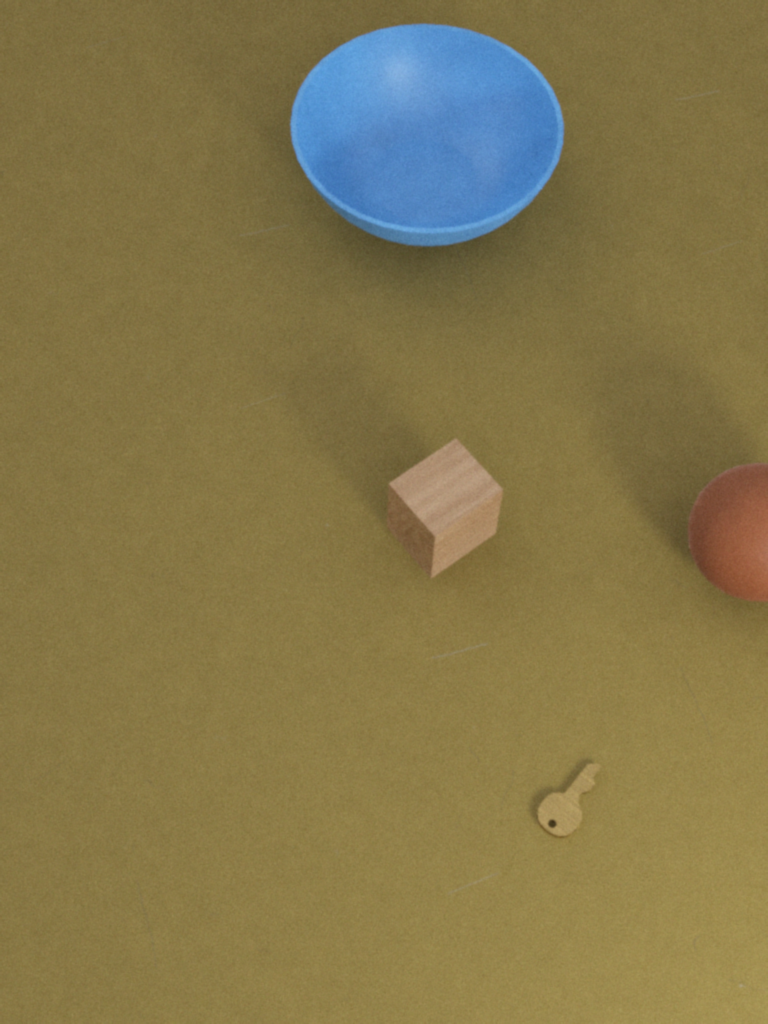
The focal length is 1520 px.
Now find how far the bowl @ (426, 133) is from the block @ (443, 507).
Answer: 271 millimeters
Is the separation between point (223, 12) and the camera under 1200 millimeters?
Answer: yes
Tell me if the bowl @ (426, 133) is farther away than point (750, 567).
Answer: yes
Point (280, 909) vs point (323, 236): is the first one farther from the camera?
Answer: no
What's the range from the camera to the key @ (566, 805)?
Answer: 696 millimeters
